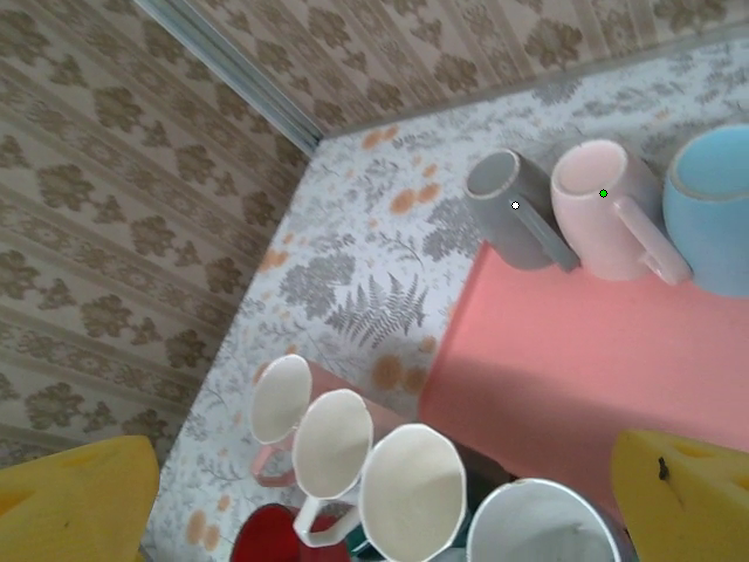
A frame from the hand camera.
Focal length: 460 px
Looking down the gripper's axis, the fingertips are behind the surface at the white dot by 292 millimeters.
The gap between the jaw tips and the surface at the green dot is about 283 millimeters.
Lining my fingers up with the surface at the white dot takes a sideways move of 113 millimeters right.
